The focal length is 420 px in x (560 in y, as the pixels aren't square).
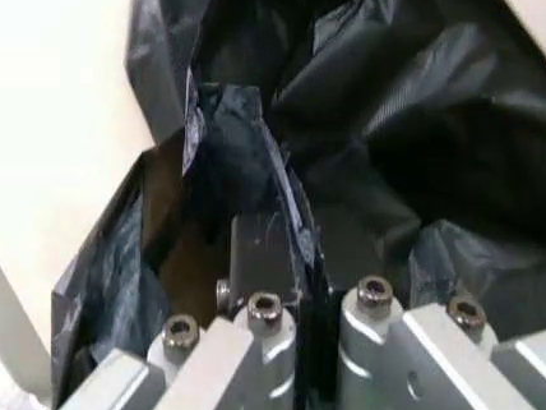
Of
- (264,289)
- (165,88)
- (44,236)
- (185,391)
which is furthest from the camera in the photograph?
(44,236)

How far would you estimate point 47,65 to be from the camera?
1.721 ft

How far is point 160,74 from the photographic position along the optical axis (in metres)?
0.466

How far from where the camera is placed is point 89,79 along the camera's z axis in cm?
52.0

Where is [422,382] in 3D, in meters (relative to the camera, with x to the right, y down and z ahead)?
(0.026, 0.023, 0.075)

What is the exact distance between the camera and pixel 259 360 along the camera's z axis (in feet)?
0.264

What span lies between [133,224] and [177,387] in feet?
0.299

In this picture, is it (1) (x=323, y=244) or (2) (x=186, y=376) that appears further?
(1) (x=323, y=244)

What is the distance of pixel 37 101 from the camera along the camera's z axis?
21.58 inches

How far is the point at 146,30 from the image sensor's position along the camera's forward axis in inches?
17.92

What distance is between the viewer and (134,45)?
0.471 m

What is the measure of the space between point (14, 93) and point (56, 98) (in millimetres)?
69

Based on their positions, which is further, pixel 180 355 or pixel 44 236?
pixel 44 236

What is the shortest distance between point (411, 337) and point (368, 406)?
2.1 centimetres

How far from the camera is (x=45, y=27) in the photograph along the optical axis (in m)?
0.505

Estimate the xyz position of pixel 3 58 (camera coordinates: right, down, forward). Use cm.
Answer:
(-36.9, -15.1, 53.3)

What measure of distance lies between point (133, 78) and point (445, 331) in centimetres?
47.4

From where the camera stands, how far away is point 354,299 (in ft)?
0.300

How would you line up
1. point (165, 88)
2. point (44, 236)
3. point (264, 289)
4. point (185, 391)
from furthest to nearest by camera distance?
1. point (44, 236)
2. point (165, 88)
3. point (264, 289)
4. point (185, 391)

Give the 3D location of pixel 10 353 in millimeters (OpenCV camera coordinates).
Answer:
(-721, 306, 1084)

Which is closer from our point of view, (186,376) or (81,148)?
(186,376)

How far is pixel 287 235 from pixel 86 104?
0.505m

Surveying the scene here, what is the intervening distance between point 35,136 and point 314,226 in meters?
0.588
